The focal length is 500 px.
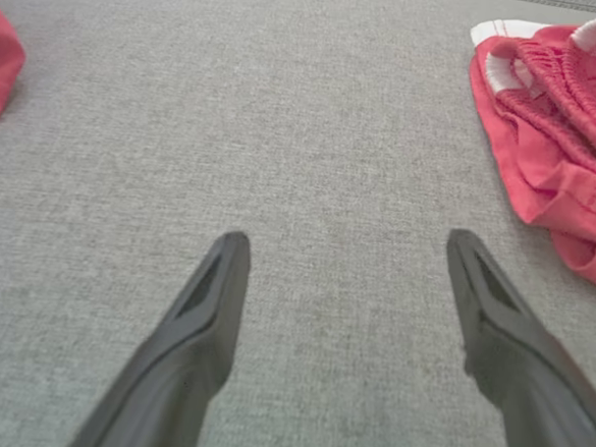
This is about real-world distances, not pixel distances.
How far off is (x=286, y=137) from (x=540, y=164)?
3.75 inches

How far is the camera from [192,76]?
0.728 ft

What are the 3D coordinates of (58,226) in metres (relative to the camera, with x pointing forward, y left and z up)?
(0.161, 0.074, -0.001)

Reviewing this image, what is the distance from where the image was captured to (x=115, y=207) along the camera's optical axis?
16.7cm

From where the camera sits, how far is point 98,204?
168 mm

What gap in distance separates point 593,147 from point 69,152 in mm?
186

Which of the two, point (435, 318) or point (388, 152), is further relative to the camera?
point (388, 152)

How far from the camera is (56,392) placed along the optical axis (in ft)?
0.422

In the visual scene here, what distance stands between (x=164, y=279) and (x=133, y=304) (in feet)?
0.036

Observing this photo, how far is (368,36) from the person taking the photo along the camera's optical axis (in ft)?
0.867

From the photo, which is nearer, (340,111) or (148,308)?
(148,308)

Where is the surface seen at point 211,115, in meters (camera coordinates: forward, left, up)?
(0.203, 0.034, 0.044)

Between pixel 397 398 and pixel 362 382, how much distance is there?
1.0cm

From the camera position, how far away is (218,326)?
84 mm

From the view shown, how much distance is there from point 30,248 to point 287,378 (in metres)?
0.087

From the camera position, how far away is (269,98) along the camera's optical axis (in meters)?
0.213

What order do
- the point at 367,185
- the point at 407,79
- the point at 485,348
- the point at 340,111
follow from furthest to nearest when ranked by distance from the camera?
the point at 407,79, the point at 340,111, the point at 367,185, the point at 485,348

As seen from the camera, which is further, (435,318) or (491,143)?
(491,143)

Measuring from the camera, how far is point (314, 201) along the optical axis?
0.566ft

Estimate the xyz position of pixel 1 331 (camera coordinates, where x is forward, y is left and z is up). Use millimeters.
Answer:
(138, 78, -28)

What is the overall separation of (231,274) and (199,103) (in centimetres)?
13.0

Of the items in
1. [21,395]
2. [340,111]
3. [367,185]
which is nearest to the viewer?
[21,395]

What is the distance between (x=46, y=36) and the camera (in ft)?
0.796
